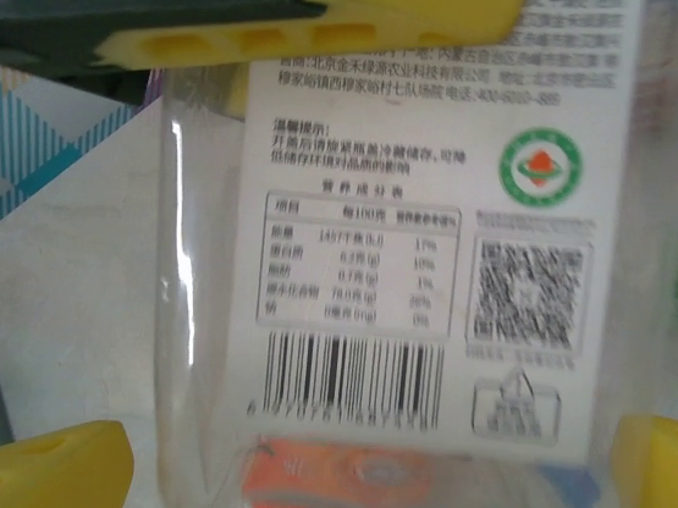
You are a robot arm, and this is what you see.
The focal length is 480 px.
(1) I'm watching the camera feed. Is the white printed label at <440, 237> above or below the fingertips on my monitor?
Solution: Above.
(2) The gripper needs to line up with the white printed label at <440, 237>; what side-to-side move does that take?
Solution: Right 0.011 m.
